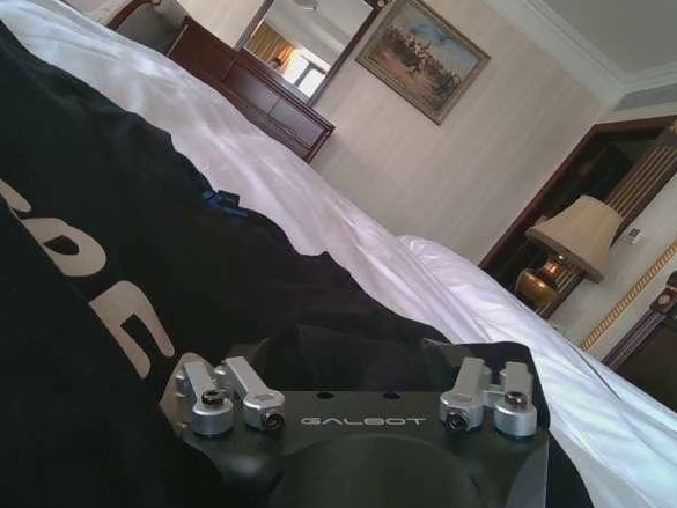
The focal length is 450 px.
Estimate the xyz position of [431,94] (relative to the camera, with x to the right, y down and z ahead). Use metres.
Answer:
(0.695, -1.200, 3.405)

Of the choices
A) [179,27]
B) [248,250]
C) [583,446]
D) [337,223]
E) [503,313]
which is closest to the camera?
[248,250]

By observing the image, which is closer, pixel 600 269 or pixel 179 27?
pixel 600 269

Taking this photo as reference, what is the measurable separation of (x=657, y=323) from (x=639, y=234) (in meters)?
0.674

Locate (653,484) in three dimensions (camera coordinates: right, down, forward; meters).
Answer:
(0.281, 0.206, 0.413)

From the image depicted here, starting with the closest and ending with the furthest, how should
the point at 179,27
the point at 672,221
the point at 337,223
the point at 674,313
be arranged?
the point at 337,223, the point at 674,313, the point at 672,221, the point at 179,27

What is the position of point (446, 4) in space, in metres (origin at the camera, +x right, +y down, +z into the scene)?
(0.782, -1.819, 3.279)

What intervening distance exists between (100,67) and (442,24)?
3.388 meters

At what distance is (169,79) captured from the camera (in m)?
0.732

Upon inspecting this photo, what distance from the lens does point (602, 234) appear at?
88.39 inches

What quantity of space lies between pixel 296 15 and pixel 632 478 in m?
3.446

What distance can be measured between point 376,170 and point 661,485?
3.216m

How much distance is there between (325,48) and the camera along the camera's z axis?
129.11 inches

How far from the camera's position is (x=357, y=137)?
11.330 ft

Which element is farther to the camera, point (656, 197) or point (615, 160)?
point (615, 160)

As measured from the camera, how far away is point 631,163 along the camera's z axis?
320.8 cm

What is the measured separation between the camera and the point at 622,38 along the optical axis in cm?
306.6

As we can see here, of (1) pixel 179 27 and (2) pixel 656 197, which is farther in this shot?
(1) pixel 179 27

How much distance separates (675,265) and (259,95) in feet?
8.022

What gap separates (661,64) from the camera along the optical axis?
3047mm

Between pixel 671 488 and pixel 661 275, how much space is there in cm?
200.8

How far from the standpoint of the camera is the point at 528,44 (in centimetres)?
336.7

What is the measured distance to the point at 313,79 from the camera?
3321 millimetres
